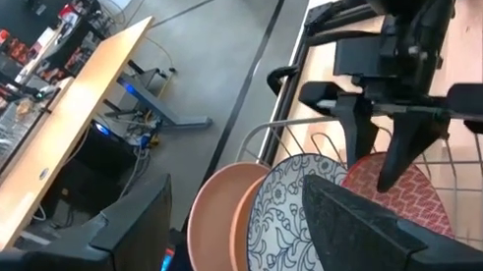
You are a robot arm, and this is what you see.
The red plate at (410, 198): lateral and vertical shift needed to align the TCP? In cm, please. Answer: right: 21 cm; down: 13 cm
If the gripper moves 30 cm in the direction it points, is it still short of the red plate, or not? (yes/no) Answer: no
